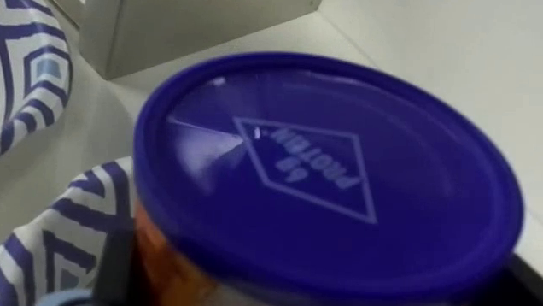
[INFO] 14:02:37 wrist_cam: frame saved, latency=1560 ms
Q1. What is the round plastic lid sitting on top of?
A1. The lid is on top of an orange-brown container.

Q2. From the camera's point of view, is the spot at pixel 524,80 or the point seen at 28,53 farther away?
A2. spot at pixel 524,80

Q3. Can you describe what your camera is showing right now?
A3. A container with a large blue-purple lid fills much of the view, and the lid has a diamond outline with writing about protein inside it. Behind it is a pale surface with a grey, box-like object at the top. On the left are things with a white and blue geometric pattern.

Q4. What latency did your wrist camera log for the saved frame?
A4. The logged latency was 1560 ms.

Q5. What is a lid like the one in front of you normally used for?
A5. Closing a container

